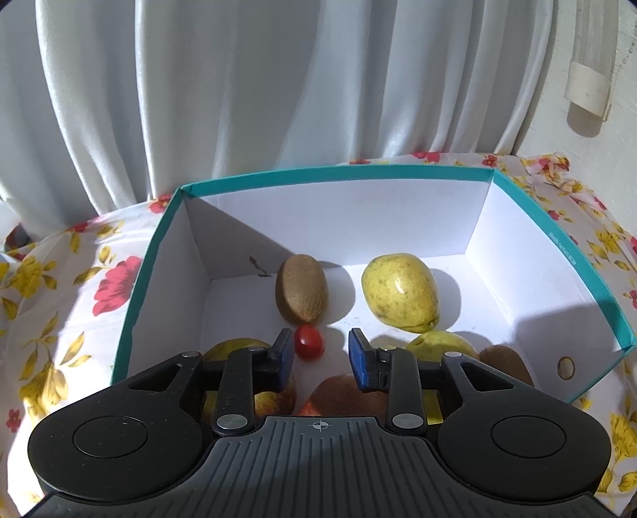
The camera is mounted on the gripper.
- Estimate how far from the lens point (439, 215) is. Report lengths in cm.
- 26.6 cm
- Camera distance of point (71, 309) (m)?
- 0.249 m
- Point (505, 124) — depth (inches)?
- 19.4 in
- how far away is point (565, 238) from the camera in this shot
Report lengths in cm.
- 16.6 cm
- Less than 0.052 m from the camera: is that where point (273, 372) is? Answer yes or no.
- No
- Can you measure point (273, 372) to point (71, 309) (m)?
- 0.309 m
